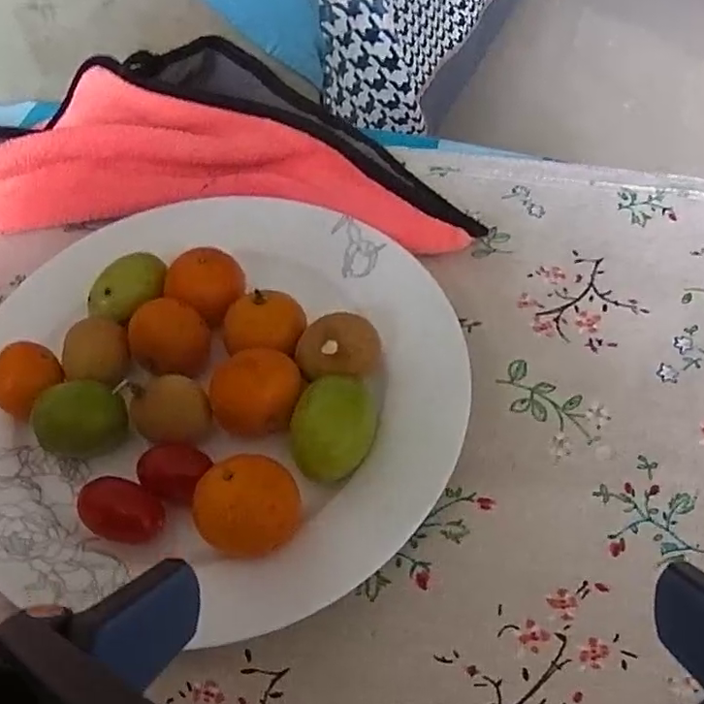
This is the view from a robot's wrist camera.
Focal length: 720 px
Width of the brown kiwi at column 340, row 343 please. (in millimetres) Return JSON. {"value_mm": 29}
What's the distance from my viewpoint to the white plate at column 7, row 492 in millimetres? Return JSON. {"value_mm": 224}
What depth does the camera see the brown kiwi at column 340, row 343 at in millimetres? Return JSON. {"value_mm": 244}
